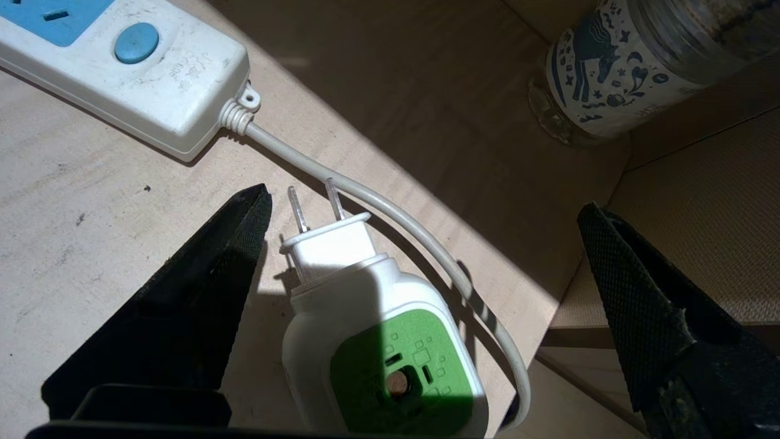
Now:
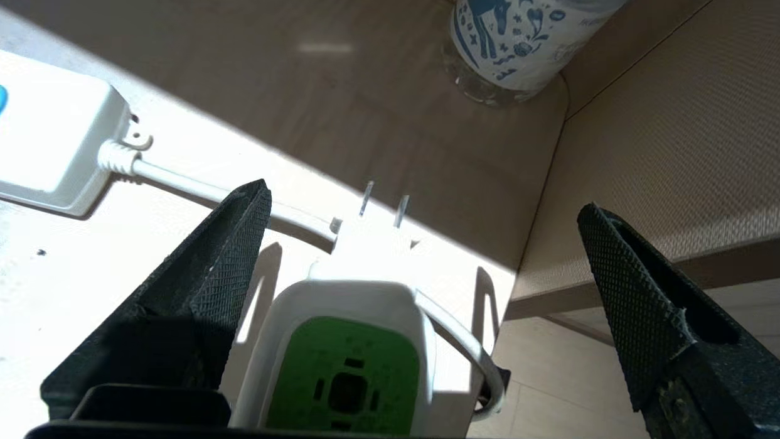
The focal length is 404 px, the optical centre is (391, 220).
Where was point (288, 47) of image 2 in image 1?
[393, 47]
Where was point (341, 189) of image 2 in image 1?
[418, 190]
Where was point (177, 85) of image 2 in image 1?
[290, 59]
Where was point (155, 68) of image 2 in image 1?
[272, 39]
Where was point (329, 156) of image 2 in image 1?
[413, 157]
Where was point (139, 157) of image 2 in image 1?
[252, 119]
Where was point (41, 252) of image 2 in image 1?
[147, 188]
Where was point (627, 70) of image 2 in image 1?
[701, 140]
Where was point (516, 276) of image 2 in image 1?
[558, 305]
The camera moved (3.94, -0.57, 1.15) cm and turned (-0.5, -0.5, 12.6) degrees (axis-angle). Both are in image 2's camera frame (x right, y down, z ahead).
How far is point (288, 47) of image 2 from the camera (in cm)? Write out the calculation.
Same point in image 1: (393, 47)
Lens distortion: small
Without the rotation = (393, 47) rotated by (0.5, 0.5, -12.6) degrees = (358, 46)
Disparity in x = 358 − 288 = 70 px
Pixels from centre = 358 − 391 = -33 px
Depth = (focal length × move right − pixels from centre × move ahead) ÷ disparity = (404 × 3.94 − (-33) × 1.15) ÷ 70 = (1591.76 − (-37.95)) ÷ 70 = 1629.71 ÷ 70 = 23.3 cm
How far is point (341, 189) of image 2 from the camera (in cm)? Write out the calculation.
Same point in image 1: (418, 190)
Lens distortion: small
Without the rotation = (418, 190) rotated by (0.5, 0.5, -12.6) degrees = (414, 181)
Disparity in x = 414 − 341 = 73 px
Pixels from centre = 414 − 391 = 23 px
Depth = (focal length × move right − pixels from centre × move ahead) ÷ disparity = (404 × 3.94 − 23 × 1.15) ÷ 73 = (1591.76 − 26.45) ÷ 73 = 1565.31 ÷ 73 = 21.4 cm
